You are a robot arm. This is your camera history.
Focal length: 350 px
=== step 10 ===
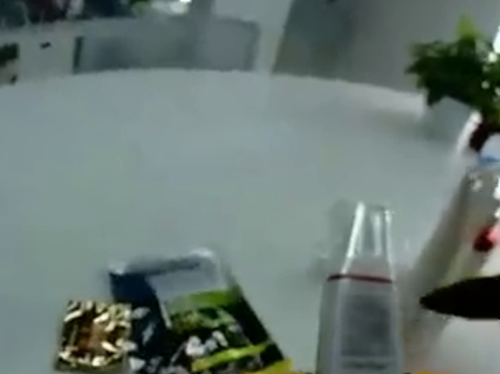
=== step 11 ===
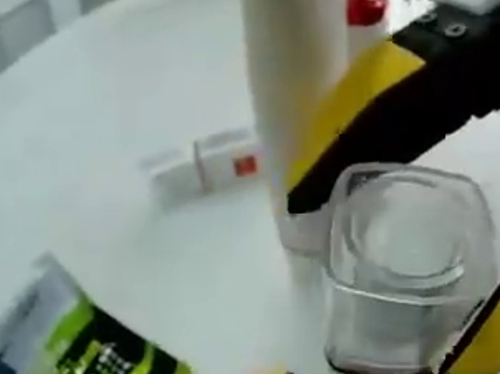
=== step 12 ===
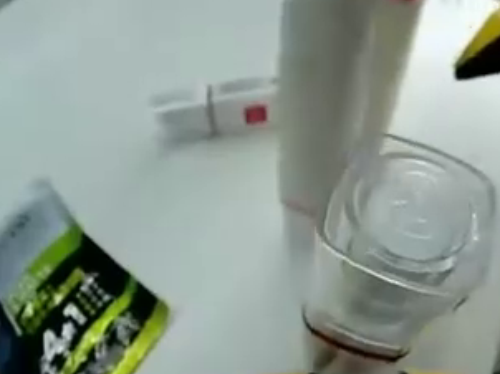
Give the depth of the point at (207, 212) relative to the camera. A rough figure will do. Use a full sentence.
The z-distance from the camera to the point at (207, 212) is 0.20 m.
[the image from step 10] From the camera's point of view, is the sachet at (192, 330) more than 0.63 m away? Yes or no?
No
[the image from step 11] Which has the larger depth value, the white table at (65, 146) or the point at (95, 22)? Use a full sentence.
Comparing the white table at (65, 146) with the point at (95, 22), the object at greater depth is the point at (95, 22).
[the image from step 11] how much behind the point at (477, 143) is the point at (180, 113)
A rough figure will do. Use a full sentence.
The camera's distance to the point at (180, 113) is greater than its distance to the point at (477, 143) by 0.10 m.
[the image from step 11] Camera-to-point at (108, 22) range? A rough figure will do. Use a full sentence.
The point at (108, 22) is at a depth of 0.75 m.
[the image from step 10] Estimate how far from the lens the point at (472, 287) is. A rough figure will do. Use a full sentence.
The distance between the lens and the point at (472, 287) is 0.16 m.
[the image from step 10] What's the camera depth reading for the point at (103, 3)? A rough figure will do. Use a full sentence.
The distance from the camera to the point at (103, 3) is 3.11 m.
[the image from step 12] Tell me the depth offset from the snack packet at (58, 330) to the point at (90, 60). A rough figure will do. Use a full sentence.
Compared with the snack packet at (58, 330), the point at (90, 60) is farther from the lens by 0.18 m.
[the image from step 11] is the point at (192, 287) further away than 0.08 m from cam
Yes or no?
Yes
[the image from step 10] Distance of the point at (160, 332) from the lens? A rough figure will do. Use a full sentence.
The point at (160, 332) lies at roughly 0.26 m from the camera.
